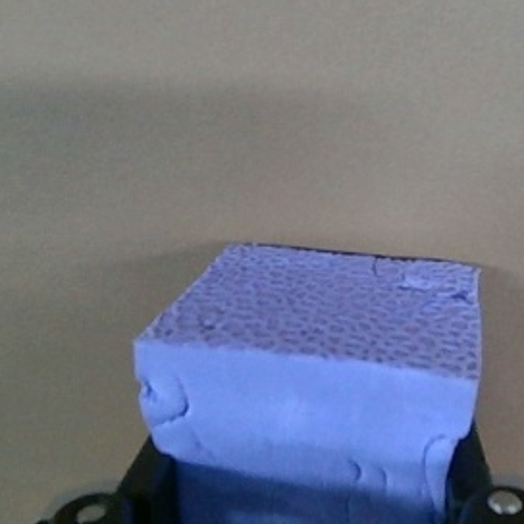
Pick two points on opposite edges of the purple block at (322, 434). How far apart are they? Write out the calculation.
True size ≈ 5.5 cm
Endpoints: (153, 434), (465, 434)
Size in the image = 465 − 153 = 312 px
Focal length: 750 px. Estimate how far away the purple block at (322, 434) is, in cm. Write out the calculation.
Depth = focal length × true size ÷ size in the image = 750 × 5.5 ÷ 312 = 13.2 cm
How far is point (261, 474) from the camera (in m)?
0.13
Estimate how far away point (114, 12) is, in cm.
18.2
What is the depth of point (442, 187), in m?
0.18
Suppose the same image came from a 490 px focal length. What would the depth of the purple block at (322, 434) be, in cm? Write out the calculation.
Depth = focal length × true size ÷ size in the image = 490 × 5.5 ÷ 312 = 8.6 cm
